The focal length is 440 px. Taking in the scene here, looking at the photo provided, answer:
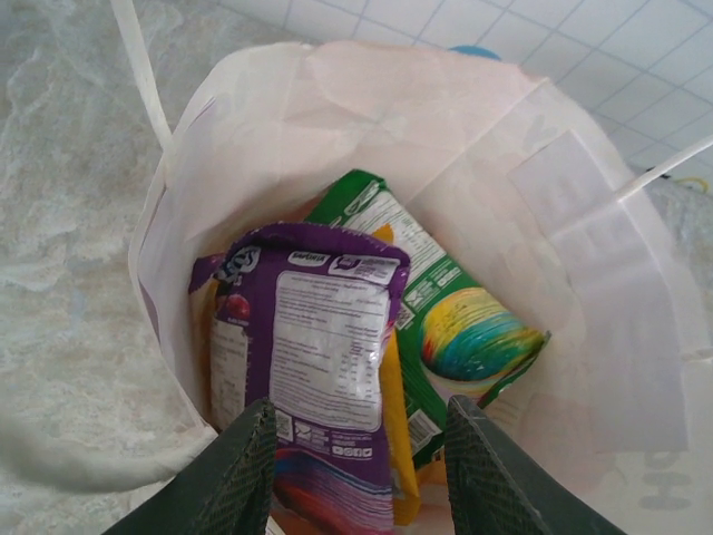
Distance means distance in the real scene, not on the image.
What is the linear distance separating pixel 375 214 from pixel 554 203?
0.326 ft

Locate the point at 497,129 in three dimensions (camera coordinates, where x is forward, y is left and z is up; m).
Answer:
(0.214, -0.070, 0.069)

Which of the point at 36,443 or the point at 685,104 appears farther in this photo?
the point at 685,104

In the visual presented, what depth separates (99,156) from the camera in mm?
367

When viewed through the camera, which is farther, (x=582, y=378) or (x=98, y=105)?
(x=98, y=105)

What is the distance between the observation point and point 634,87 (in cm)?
55.5

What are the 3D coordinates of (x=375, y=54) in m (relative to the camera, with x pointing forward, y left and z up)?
(0.161, -0.008, 0.080)

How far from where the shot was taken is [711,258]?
2.140 feet

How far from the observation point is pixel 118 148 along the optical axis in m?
0.376

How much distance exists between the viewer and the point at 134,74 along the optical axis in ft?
1.327

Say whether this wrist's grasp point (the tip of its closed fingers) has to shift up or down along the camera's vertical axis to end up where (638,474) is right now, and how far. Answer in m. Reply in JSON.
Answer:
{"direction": "down", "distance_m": 0.048}

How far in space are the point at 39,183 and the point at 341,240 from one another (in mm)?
297

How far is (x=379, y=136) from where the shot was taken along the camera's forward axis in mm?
229

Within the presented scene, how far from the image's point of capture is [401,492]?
215 millimetres

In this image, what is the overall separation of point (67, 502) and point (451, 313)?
0.279 m

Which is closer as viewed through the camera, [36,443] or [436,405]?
[436,405]

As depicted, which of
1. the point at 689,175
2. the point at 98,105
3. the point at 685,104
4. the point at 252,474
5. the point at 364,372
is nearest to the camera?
the point at 252,474

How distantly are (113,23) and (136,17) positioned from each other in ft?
0.079

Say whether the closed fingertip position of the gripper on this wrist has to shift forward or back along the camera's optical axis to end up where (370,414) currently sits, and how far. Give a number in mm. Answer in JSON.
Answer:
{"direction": "forward", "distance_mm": 81}

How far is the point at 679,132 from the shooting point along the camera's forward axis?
24.41 inches

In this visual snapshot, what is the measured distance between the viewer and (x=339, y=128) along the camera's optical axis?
20.6cm

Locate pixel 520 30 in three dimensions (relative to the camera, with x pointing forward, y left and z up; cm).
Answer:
(49.5, -19.0, 27.3)

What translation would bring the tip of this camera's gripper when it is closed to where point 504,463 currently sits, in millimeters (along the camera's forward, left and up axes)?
(-31, -21, 4)

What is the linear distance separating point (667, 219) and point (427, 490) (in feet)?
2.001

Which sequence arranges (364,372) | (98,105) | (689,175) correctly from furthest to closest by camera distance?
(689,175)
(98,105)
(364,372)

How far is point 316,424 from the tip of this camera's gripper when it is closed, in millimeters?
97

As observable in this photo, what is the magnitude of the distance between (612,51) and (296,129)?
1.639ft
